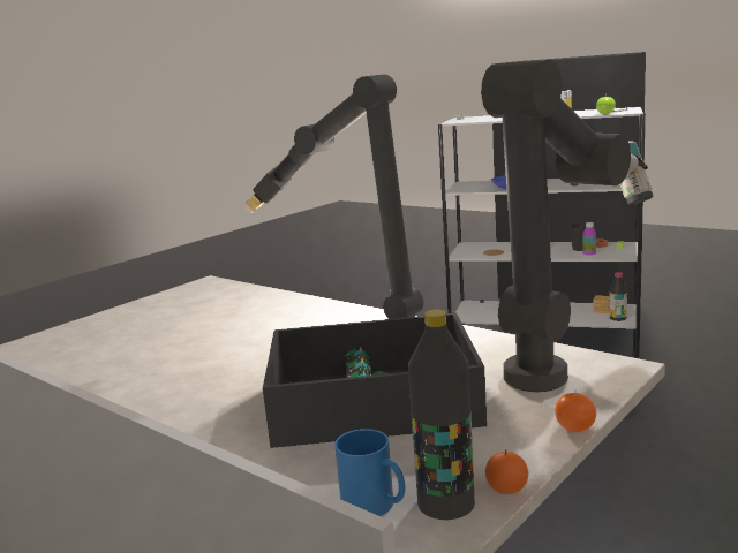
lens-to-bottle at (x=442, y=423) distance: 104.1 cm.
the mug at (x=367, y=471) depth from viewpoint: 108.1 cm.
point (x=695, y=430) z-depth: 264.2 cm.
